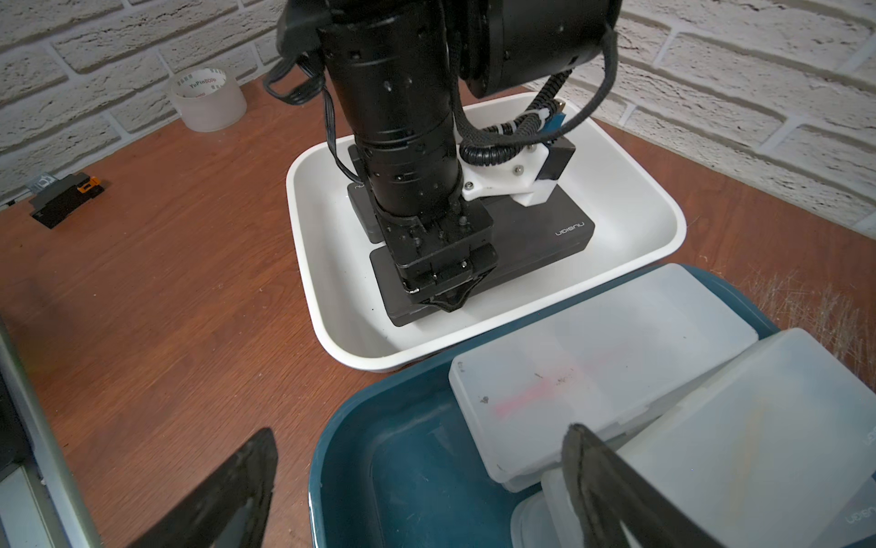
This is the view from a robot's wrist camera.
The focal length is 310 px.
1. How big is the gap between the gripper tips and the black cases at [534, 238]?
Roughly 231 mm.
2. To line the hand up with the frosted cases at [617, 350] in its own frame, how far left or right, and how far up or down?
Right: 127 mm and down: 47 mm.
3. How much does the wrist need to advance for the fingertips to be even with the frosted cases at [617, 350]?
Roughly 97 mm.
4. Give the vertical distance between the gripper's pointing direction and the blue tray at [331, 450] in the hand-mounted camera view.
Down: 105 mm.
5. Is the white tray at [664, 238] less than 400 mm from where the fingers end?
Yes.
